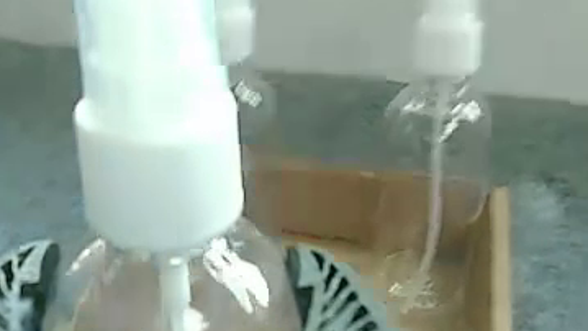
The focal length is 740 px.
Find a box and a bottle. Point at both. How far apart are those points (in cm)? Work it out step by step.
Box: pixel (325, 207), depth ≈ 34.7 cm
Bottle: pixel (436, 122), depth ≈ 27.6 cm
Offset across the image ≈ 5.0 cm
Depth offset = 34.7 - 27.6 = 7.1 cm
Straight-line distance = sqrt(offset across the image^2 + depth offset^2) = sqrt(5.0^2 + 7.1^2) = 8.7 cm
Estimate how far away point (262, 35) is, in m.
0.504
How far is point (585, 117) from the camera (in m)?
0.434
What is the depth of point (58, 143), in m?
0.450
